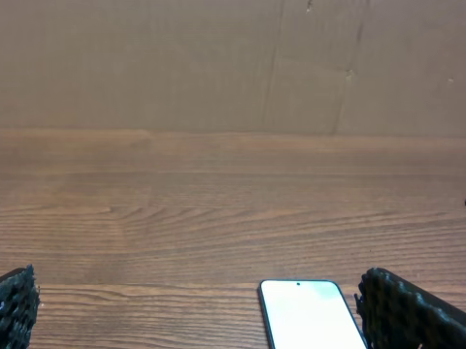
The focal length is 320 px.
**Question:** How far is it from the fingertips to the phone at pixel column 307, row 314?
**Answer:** 22.1 centimeters away.

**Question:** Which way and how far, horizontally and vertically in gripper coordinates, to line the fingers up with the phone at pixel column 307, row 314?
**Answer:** The gripper should go 10.2 centimeters right and 15.5 centimeters down.

